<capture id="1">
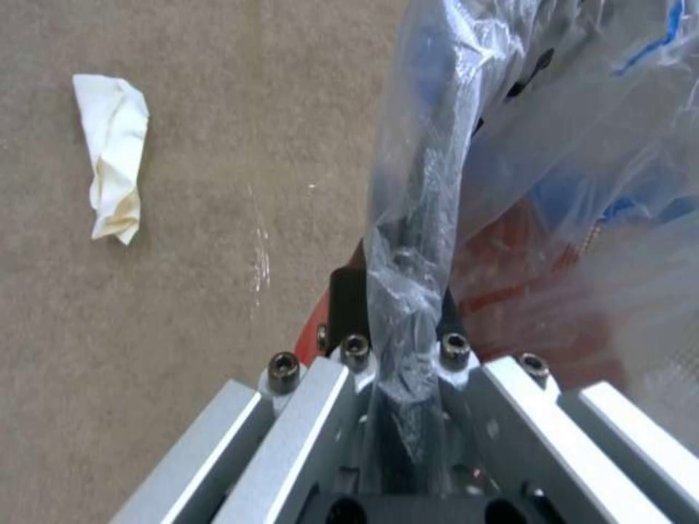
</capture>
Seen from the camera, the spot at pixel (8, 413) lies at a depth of 13.7 inches.
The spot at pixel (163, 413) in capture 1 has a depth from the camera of 15.2 inches.
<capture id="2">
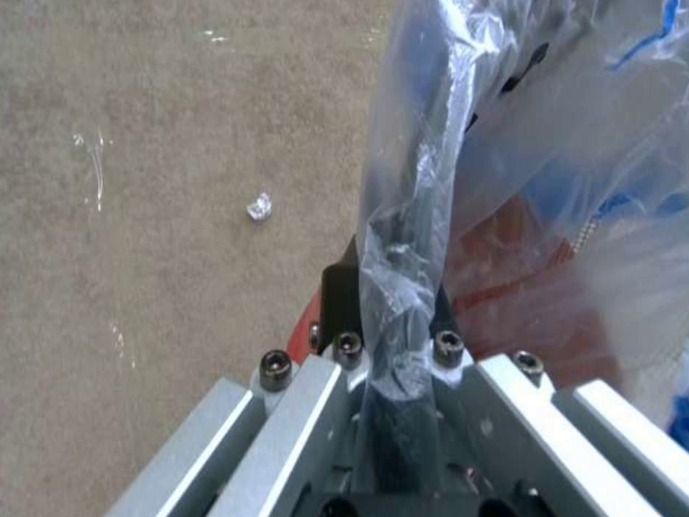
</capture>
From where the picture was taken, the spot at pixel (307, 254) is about 20.4 inches away.
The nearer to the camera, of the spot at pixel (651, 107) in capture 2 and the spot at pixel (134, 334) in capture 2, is the spot at pixel (651, 107) in capture 2.
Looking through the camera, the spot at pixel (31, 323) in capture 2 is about 14.7 inches away.
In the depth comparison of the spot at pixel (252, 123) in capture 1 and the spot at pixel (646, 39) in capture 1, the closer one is the spot at pixel (646, 39) in capture 1.
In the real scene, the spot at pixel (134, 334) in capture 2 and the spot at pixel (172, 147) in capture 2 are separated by 7.7 inches, point to point.
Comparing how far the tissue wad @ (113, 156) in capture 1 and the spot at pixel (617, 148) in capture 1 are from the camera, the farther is the tissue wad @ (113, 156) in capture 1.
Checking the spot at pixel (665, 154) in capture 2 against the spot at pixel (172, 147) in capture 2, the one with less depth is the spot at pixel (665, 154) in capture 2.
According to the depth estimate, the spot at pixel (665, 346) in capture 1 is 7.2 inches from the camera.
